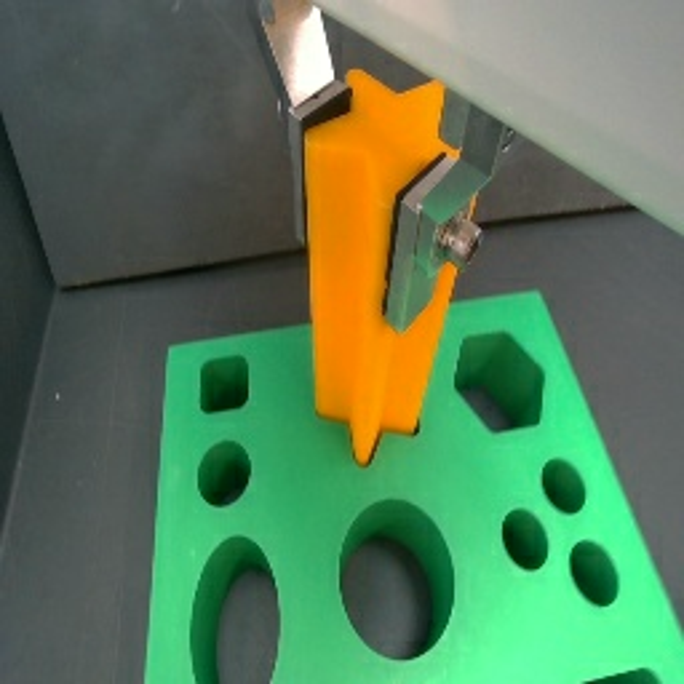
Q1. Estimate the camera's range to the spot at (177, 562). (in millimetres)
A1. around 192mm

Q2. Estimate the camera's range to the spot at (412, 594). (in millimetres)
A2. around 230mm

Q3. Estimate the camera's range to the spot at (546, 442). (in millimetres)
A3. around 219mm

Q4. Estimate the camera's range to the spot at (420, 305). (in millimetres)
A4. around 139mm

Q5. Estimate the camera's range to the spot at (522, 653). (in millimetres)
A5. around 176mm

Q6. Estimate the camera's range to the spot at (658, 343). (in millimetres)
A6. around 311mm

